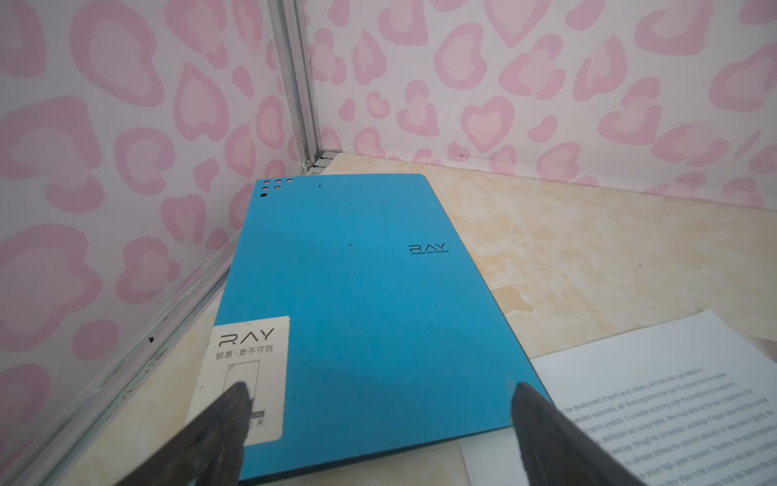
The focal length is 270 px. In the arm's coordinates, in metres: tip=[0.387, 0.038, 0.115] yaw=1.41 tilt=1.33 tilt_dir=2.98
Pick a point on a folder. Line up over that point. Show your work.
Folder: at (357, 295)
Going straight down, the gripper lands at: (376, 477)
Offset right in the image: about -0.016 m
Offset up in the image: about 0.116 m
Image right, in the arm's axes = (cos(yaw), sin(yaw)) = (cos(1.41), sin(1.41)) = (0.160, 0.987)
Image up, in the arm's axes = (-sin(yaw), cos(yaw)) = (-0.987, 0.160)
Move = offset right * image right + offset up * image up = -0.016 * (0.160, 0.987) + 0.116 * (-0.987, 0.160) = (-0.117, 0.003) m
New position = tip + move = (0.387, 0.038) + (-0.117, 0.003) = (0.270, 0.041) m
Distance to move = sqrt((-0.117)^2 + 0.003^2) = 0.117 m
Already lined up (within 0.02 m)? 0.117 >= 0.02, so no
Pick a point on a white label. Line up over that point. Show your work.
White label: at (248, 365)
Going straight down, the gripper lands at: (376, 477)
Offset right in the image: about -0.089 m
Offset up in the image: about 0.054 m
Image right, in the arm's axes = (cos(yaw), sin(yaw)) = (cos(1.41), sin(1.41)) = (0.160, 0.987)
Image up, in the arm's axes = (-sin(yaw), cos(yaw)) = (-0.987, 0.160)
Move = offset right * image right + offset up * image up = -0.089 * (0.160, 0.987) + 0.054 * (-0.987, 0.160) = (-0.068, -0.079) m
New position = tip + move = (0.387, 0.038) + (-0.068, -0.079) = (0.319, -0.041) m
Distance to move = sqrt((-0.068)^2 + (-0.079)^2) = 0.104 m
Already lined up (within 0.02 m)? 0.104 >= 0.02, so no
